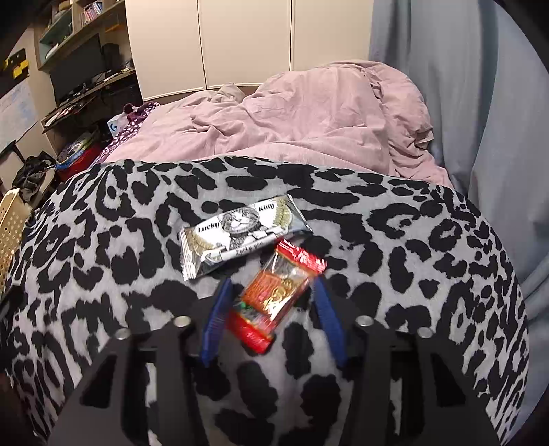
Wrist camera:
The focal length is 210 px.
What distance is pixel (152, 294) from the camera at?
12.1 cm.
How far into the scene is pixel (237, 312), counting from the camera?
11.5 cm.
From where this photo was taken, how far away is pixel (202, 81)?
89.7 cm.
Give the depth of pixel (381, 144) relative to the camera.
48.1 cm.
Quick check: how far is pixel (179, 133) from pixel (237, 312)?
57.2 cm.
